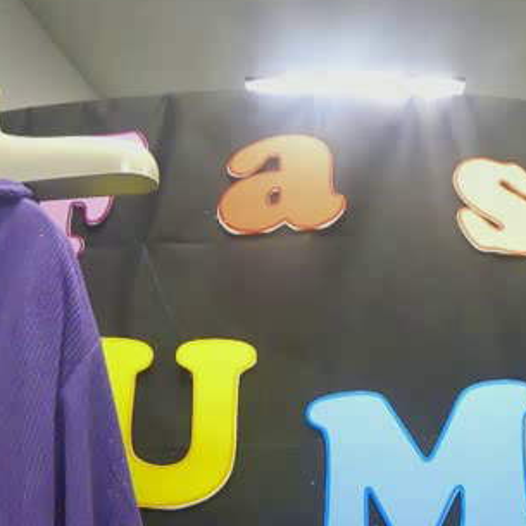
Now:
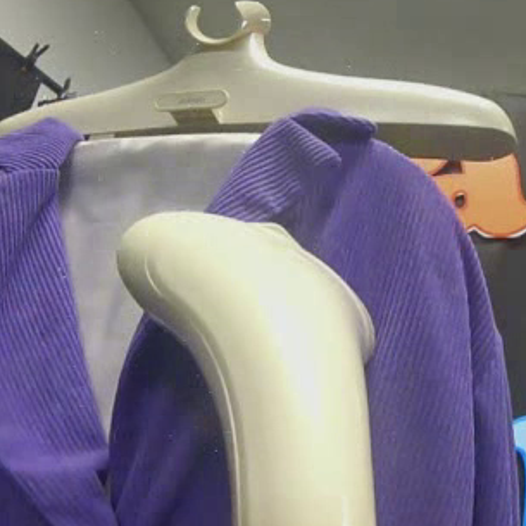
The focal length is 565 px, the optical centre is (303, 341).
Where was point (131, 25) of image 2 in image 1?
[24, 33]
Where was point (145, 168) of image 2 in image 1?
out of view
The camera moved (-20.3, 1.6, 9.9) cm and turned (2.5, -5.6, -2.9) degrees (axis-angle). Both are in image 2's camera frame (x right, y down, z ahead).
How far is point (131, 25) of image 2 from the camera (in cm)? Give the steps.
Same point in image 1: (24, 33)
Lens distortion: too large to triangulate
Depth by eye: about 219.8 cm
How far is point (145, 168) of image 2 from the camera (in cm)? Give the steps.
Same point in image 1: out of view, so can't triangulate
Depth by eye: about 31.0 cm
